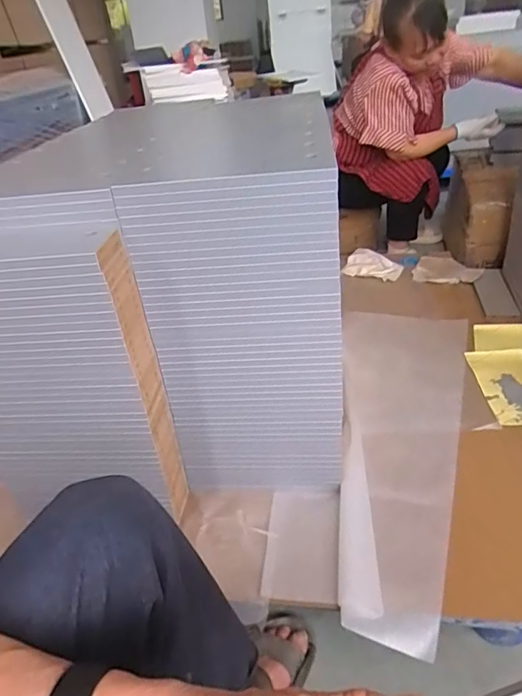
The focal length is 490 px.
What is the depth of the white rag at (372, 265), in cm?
151.1
